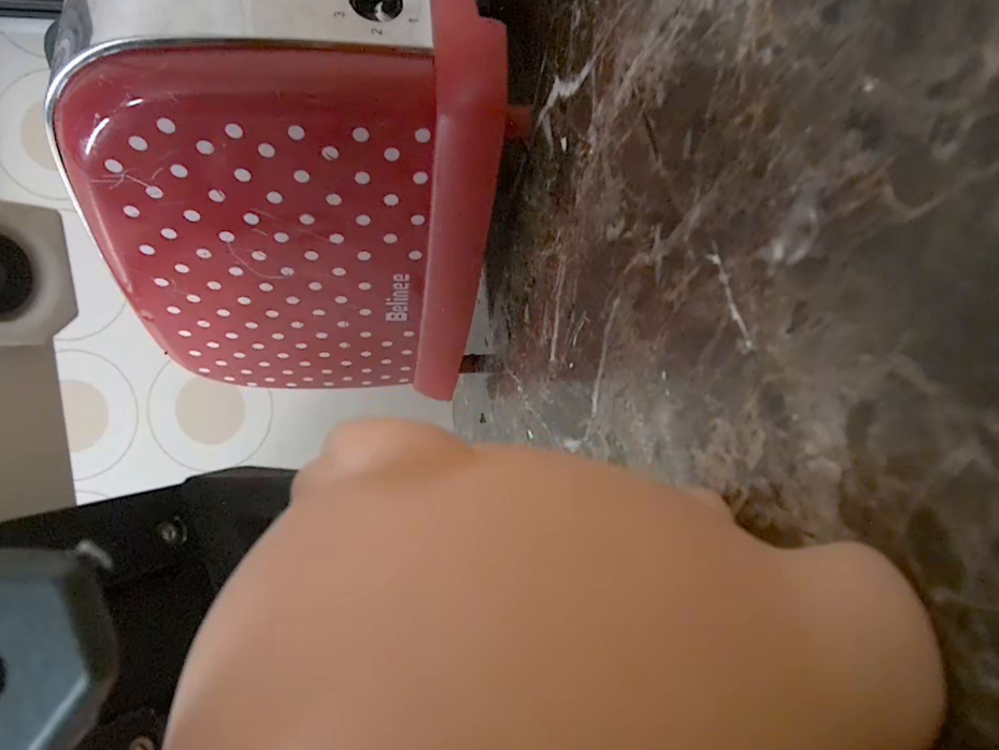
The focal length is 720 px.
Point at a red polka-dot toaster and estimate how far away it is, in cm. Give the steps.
Position in the image: (275, 47)
Edge pixels: (47, 108), (505, 94)
Span in the image = sqrt((505 - 47)^2 + (108 - 94)^2) = 458 px
True span: about 17.3 cm
Depth = focal length * true span / span in the image = 720 * 17.3 / 458 = 27.2 cm
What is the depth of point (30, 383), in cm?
17.8
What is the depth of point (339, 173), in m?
0.294
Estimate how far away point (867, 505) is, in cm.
10.8
